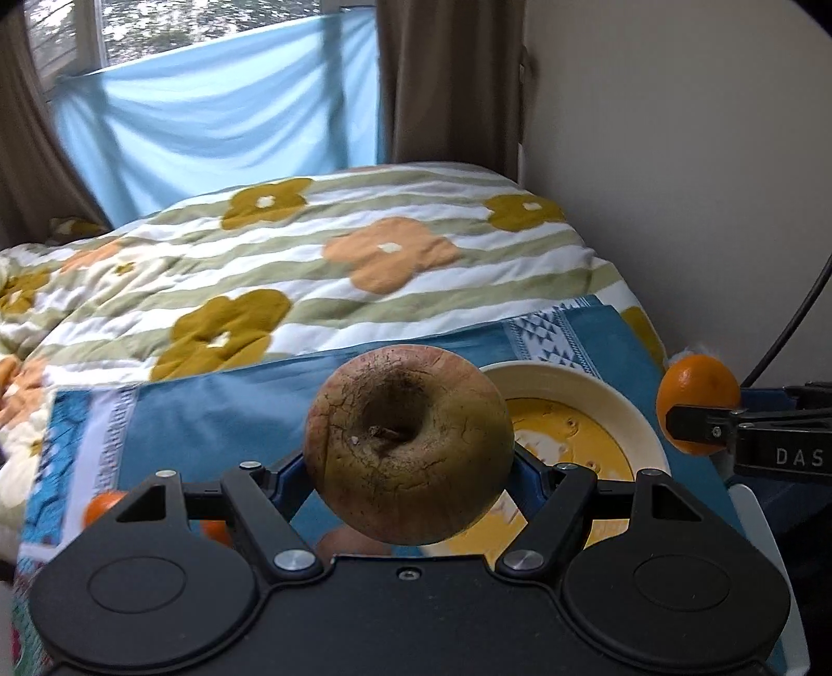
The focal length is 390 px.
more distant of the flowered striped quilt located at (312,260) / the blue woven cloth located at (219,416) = flowered striped quilt
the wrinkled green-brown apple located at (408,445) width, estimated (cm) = 6.4
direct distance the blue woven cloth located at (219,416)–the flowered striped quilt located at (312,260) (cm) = 56.2
